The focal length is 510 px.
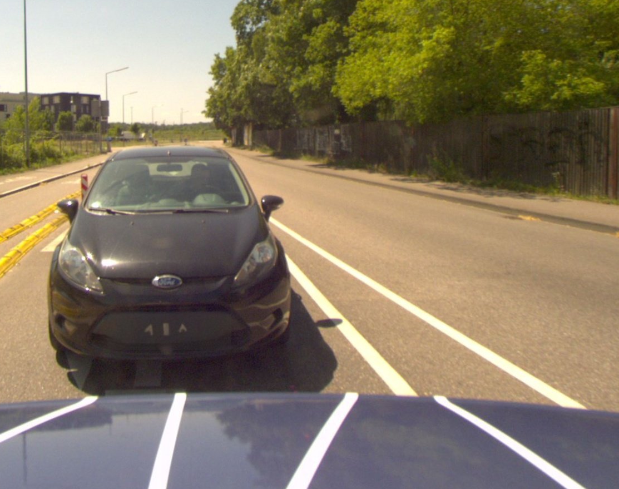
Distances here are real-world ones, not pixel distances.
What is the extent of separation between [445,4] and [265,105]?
21519mm

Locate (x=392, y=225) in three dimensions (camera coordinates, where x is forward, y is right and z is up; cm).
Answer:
(1051, 145, 42)

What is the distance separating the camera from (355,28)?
19.3 m

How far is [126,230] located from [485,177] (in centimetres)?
1440

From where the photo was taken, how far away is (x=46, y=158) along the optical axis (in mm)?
25601

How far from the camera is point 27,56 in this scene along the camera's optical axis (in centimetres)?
2049

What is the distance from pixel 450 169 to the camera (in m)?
16.9

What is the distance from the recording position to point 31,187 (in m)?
15.5

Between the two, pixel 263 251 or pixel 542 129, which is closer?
pixel 263 251

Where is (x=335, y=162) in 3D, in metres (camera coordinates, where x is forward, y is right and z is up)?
(26.67, 1.13, 4.19)

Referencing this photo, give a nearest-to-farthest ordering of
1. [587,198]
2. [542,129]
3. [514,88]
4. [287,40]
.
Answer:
1. [587,198]
2. [542,129]
3. [514,88]
4. [287,40]

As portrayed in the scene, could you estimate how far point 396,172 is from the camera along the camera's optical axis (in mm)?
20877

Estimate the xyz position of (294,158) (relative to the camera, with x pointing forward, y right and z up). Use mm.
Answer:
(32515, -1098, 5390)

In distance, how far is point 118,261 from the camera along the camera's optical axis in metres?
3.17

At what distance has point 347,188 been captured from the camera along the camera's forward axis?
17366mm

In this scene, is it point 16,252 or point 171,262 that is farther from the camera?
point 16,252

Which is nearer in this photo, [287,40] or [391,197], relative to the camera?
[391,197]

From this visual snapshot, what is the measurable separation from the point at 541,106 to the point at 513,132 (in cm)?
107

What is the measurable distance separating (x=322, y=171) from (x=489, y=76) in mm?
8719

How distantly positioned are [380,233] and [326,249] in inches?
72.6

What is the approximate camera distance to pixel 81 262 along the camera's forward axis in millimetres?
3195

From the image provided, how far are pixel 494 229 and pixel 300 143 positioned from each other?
2433cm

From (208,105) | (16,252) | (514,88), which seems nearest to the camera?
(16,252)
